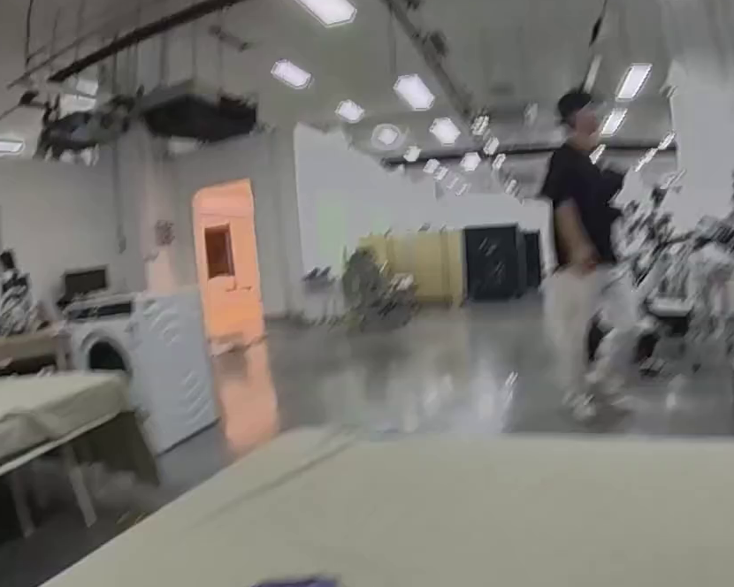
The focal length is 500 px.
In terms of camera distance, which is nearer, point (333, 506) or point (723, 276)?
point (333, 506)

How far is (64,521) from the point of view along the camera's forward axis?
1.66 meters

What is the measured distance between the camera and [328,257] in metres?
7.69

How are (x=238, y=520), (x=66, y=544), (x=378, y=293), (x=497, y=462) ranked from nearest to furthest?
(x=238, y=520), (x=497, y=462), (x=66, y=544), (x=378, y=293)

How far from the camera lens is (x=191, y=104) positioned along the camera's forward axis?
6.23 metres

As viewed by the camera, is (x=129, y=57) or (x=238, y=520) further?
(x=129, y=57)

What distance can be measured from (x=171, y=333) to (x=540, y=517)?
231.3 centimetres

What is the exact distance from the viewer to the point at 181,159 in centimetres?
784.5

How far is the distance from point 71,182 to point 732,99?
8946 mm

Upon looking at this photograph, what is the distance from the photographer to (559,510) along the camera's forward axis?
71.8 cm

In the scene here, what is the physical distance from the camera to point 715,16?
179.80 inches

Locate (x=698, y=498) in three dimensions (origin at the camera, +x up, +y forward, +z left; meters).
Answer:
(-0.328, 0.675, -0.561)

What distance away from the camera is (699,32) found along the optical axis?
15.400 feet

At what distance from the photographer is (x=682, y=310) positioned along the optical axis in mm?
4157

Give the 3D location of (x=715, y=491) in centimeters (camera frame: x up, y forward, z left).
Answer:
(-32.3, 68.6, -61.0)

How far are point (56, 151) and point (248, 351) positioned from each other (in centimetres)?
453.5

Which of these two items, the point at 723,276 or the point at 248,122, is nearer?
the point at 723,276

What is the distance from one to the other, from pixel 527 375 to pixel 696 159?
3.65 meters

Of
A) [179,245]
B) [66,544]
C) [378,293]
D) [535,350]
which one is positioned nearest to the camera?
[66,544]

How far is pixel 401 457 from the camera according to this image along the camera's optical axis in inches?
40.27

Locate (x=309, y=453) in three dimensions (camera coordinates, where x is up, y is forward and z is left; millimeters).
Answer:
(-362, 1098, 133)

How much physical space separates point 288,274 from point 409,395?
4.33 meters

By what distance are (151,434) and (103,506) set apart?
0.57m
